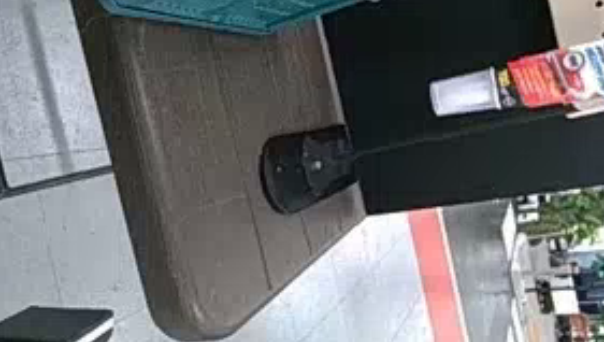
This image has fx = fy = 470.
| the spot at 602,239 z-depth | 532 cm |
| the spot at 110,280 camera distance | 116 cm |
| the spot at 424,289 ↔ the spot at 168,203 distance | 341 cm |
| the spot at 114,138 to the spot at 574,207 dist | 608 cm |
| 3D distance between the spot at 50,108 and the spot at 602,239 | 599 cm |
